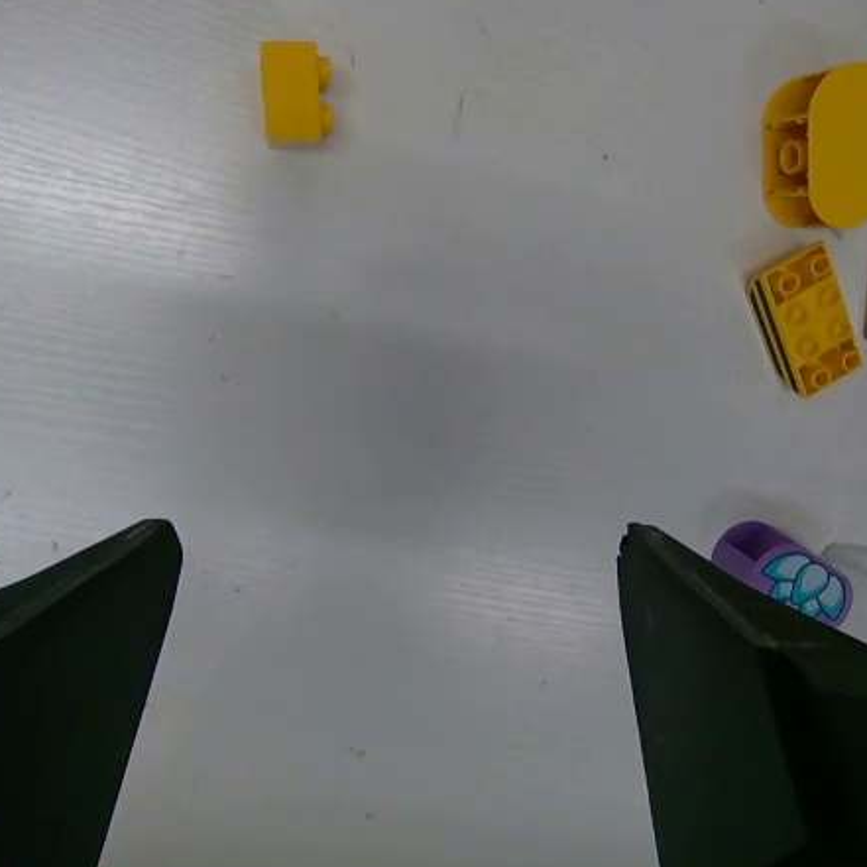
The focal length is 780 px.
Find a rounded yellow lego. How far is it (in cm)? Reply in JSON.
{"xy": [832, 144], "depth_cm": 30.5}
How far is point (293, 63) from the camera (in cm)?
26.3
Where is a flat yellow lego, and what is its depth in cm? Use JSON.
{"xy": [807, 319], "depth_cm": 33.7}
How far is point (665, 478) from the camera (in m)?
0.368
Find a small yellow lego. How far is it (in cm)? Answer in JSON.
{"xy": [297, 91], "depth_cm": 26.5}
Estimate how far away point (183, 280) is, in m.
0.303
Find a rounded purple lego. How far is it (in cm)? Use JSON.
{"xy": [777, 571], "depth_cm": 35.9}
